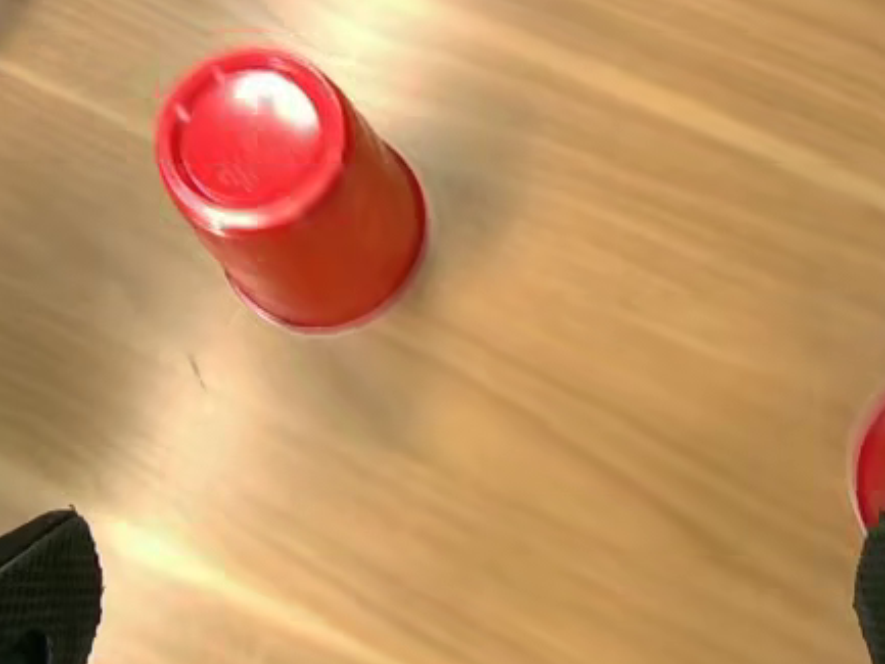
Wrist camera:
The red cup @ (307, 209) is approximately 7 cm in width.
